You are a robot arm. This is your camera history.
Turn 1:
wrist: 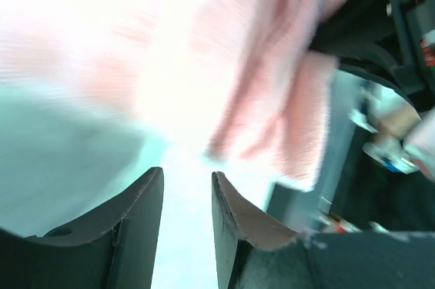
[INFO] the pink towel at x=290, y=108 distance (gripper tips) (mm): 154
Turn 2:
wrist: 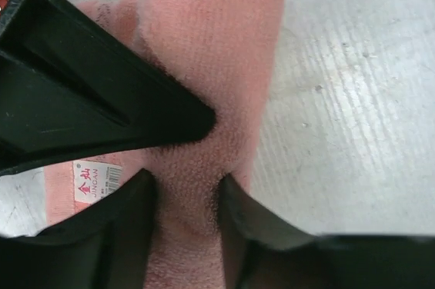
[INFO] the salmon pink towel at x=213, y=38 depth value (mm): 120
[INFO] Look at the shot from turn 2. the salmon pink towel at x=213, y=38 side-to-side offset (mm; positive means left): -11
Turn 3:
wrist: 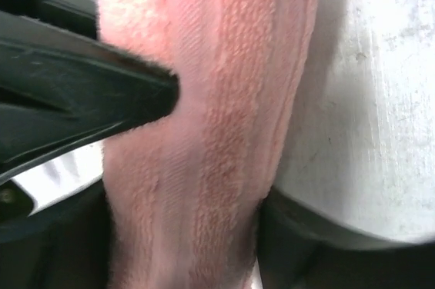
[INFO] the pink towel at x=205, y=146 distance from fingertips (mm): 56
